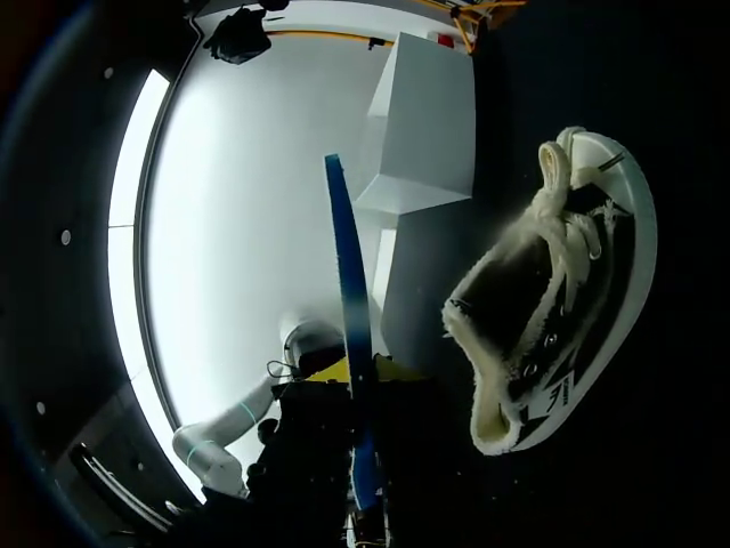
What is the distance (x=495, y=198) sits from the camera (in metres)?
0.258

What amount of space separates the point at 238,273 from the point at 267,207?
1.589ft

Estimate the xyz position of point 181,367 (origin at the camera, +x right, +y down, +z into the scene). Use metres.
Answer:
(-1.531, 0.796, 1.445)

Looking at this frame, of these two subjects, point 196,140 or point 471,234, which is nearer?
point 471,234

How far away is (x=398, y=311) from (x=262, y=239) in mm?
1181

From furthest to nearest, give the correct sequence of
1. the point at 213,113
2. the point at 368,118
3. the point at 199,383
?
the point at 199,383 → the point at 213,113 → the point at 368,118

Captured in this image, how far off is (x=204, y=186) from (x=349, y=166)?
1.016m

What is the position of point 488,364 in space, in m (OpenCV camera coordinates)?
(0.057, 0.043, 0.095)

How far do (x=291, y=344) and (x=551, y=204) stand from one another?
12.76 inches

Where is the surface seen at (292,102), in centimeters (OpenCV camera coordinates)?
(-49.2, -112.5, 126.3)

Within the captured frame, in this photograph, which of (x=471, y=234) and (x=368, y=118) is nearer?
(x=471, y=234)

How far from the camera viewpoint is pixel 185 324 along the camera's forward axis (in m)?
1.433

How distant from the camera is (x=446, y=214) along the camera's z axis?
392 mm

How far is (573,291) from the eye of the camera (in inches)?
3.36

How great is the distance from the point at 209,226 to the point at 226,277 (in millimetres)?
377

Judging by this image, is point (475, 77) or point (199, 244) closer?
point (475, 77)

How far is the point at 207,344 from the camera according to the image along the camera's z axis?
1.481 metres

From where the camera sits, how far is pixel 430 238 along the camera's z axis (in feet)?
1.476

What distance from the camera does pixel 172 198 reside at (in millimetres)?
1286

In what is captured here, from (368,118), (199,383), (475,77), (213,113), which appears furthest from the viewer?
(199,383)

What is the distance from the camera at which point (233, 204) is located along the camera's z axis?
54.19 inches

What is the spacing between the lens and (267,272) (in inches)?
59.13

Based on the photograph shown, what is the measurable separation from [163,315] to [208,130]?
4.788ft
